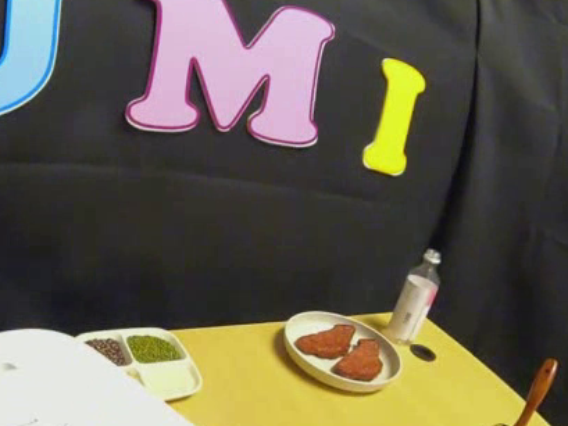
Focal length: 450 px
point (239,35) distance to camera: 0.65m
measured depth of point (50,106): 0.52m
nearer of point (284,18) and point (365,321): point (284,18)
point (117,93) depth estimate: 0.58m
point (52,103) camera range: 0.52m
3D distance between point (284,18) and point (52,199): 0.49m
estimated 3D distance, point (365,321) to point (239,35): 0.66m
